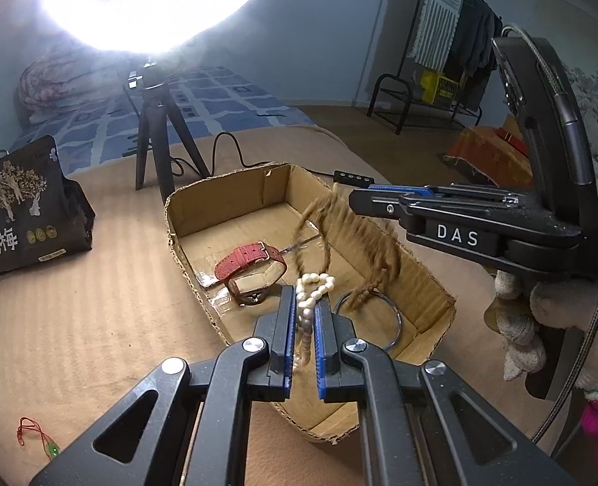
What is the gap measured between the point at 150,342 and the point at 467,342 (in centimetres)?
33.0

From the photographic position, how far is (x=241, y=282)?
0.787 ft

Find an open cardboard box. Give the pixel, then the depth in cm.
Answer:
(226,192), 28.7 cm

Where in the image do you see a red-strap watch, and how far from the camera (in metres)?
[251,260], 0.205 metres

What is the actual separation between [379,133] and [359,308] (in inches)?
61.82

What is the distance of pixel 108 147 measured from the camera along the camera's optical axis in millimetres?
428

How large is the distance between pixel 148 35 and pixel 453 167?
1683 millimetres

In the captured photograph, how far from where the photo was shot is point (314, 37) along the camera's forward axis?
1.321 meters

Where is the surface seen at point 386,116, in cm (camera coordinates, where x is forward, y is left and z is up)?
(179.7, -69.3, 99.2)

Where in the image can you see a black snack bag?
(16, 211)

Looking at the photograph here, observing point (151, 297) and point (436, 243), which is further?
point (151, 297)

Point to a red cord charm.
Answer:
(53,448)

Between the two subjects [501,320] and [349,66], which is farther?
[349,66]

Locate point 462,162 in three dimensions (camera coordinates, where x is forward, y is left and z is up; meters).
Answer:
(1.316, -1.012, 0.484)

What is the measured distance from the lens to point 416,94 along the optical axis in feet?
5.121

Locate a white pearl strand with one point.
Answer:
(314, 285)

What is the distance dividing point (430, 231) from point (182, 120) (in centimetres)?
30.0

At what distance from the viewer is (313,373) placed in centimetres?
19.4

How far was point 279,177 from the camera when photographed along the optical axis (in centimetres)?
31.8

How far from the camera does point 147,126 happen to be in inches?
10.13

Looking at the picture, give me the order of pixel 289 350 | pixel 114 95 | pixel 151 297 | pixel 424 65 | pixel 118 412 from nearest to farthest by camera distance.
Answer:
pixel 118 412, pixel 289 350, pixel 151 297, pixel 114 95, pixel 424 65

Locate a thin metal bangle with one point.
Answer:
(390, 325)

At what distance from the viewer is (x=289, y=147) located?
479 millimetres
